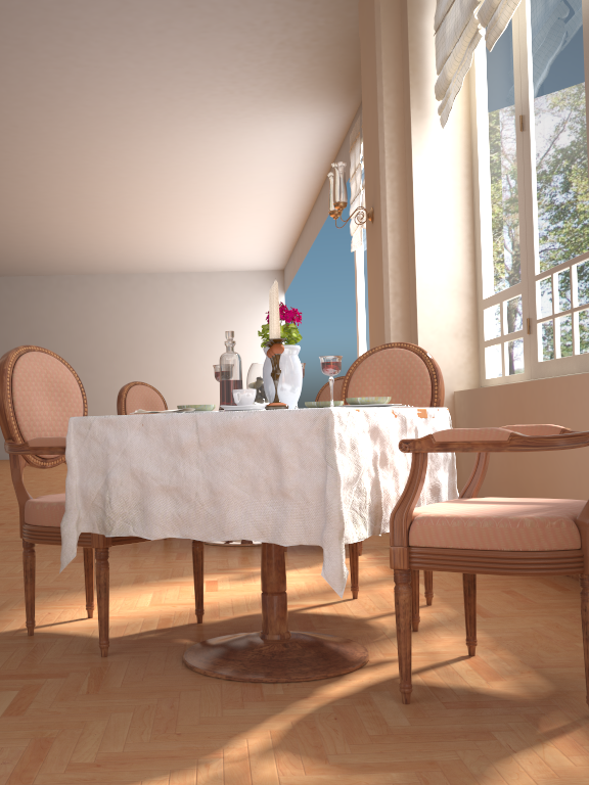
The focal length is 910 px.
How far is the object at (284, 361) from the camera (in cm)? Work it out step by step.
Opposite edges: (281, 302), (283, 402)
Actual size ~ 27.5 cm
Size in the image = sqrt((283 - 281)**2 + (402 - 302)**2) = 100 px
Distance from the camera = focal length * actual size / size in the image = 910 * 27.5 / 100 = 250.2 cm
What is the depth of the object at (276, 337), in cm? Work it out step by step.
Opposite edges: (275, 282), (275, 404)
Actual size ~ 31.0 cm
Size in the image = 404 - 282 = 122 px
Distance from the camera = focal length * actual size / size in the image = 910 * 31.0 / 122 = 231.2 cm
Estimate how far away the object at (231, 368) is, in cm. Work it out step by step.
Opposite edges: (227, 331), (232, 405)
Actual size ~ 20.5 cm
Size in the image = sqrt((232 - 227)**2 + (405 - 331)**2) = 74 px
Distance from the camera = focal length * actual size / size in the image = 910 * 20.5 / 74 = 252.1 cm
